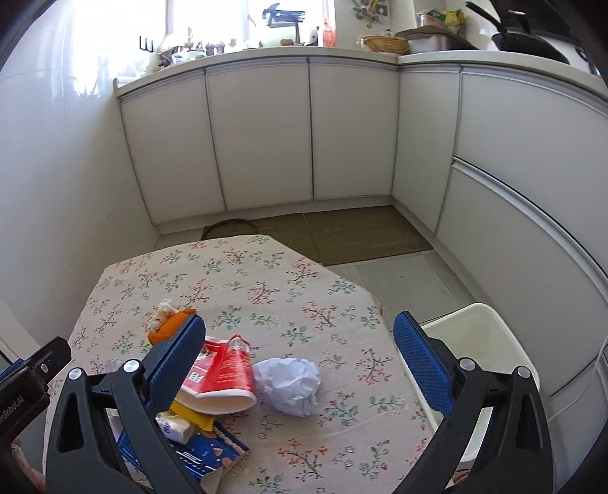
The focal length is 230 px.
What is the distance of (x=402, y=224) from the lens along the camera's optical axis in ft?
3.393

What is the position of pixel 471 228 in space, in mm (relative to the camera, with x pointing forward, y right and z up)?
(593, 545, 74)

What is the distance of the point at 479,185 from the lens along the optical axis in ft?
1.716

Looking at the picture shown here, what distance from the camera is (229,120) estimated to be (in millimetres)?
793

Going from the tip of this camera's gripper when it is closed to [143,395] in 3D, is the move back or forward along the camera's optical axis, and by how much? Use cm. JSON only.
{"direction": "back", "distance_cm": 7.6}

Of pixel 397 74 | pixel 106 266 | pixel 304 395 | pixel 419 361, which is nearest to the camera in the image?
pixel 419 361

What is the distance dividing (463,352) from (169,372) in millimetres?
526

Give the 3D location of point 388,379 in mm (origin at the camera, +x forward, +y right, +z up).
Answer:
(255, 115, -165)

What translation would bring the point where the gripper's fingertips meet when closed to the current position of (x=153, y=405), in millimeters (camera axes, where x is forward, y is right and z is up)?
(-76, -49, -14)

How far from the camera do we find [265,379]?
0.720 feet

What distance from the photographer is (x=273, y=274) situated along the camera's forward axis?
43.2 centimetres

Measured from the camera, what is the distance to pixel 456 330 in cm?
33.6

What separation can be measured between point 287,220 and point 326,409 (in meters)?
0.931

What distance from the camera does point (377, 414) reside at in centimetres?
22.0

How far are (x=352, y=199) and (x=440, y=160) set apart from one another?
0.504m

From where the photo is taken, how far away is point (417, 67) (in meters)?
0.608

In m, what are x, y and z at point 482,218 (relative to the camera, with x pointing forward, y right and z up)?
(0.541, 0.548, 0.100)

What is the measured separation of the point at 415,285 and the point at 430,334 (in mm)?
462

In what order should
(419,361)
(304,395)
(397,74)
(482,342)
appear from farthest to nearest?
(397,74)
(482,342)
(304,395)
(419,361)

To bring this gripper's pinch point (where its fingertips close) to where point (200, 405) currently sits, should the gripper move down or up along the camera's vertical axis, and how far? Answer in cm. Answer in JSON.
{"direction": "down", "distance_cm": 13.1}

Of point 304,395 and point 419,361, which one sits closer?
point 419,361

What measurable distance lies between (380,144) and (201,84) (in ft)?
2.651

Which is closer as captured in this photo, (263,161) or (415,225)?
(263,161)

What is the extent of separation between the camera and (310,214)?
3.708 ft

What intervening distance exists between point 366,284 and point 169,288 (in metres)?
0.597

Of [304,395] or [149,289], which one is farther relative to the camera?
[149,289]

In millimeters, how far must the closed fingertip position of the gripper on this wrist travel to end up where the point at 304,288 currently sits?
277
